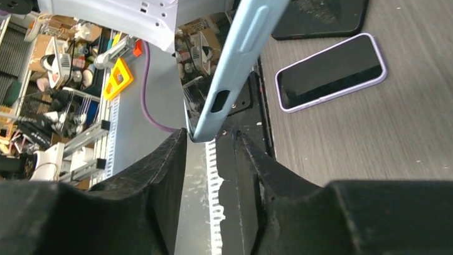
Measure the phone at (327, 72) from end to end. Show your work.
Real size ≈ 15.2 cm
Edges: (277, 91), (380, 54)
Size in pixels = √((380 − 277)² + (91 − 54)²) = 109 px
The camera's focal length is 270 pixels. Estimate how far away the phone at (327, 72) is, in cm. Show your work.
Depth = focal length × real size ÷ size in pixels = 270 × 15.2 ÷ 109 = 37.7 cm
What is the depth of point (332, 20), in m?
0.413
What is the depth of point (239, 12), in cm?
6.6
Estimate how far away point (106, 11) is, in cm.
36.7
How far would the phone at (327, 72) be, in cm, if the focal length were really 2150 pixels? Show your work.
Depth = focal length × real size ÷ size in pixels = 2150 × 15.2 ÷ 109 = 299.8 cm
